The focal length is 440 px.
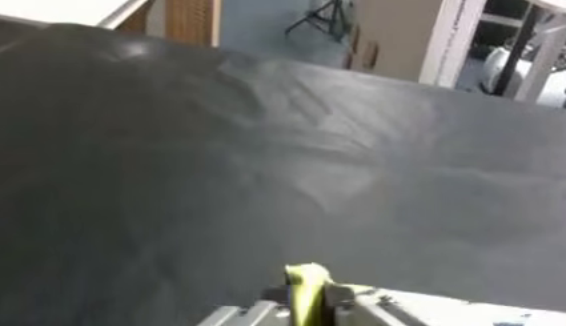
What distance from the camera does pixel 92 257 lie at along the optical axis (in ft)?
0.780

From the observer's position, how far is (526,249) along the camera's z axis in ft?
0.985

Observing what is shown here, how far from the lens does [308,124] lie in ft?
1.317

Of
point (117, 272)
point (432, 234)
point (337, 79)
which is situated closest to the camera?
point (117, 272)

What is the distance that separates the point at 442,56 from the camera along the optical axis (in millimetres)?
1143

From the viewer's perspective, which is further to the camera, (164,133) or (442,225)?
(164,133)

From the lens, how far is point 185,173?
313 millimetres

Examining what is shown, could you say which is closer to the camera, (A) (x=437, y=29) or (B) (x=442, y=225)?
(B) (x=442, y=225)

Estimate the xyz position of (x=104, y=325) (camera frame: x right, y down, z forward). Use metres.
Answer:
(-0.085, 0.077, 0.204)

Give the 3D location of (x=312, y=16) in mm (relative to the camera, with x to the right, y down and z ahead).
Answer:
(246, -1208, 3704)

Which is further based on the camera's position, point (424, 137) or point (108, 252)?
point (424, 137)

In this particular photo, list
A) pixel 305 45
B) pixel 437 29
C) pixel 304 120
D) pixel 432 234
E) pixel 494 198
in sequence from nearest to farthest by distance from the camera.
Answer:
pixel 432 234
pixel 494 198
pixel 304 120
pixel 437 29
pixel 305 45

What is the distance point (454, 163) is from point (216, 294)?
253 mm

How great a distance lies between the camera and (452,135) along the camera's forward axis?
0.429 m

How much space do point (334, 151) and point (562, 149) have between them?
253mm

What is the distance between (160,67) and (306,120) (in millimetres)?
164

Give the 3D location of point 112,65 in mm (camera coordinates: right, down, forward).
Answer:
(-168, -95, 441)

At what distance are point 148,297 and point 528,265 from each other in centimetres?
24.2

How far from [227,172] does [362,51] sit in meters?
1.430

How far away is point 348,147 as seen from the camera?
378 millimetres

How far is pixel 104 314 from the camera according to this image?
20.9 cm

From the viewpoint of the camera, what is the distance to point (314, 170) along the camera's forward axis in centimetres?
34.1

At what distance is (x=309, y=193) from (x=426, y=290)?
0.105m
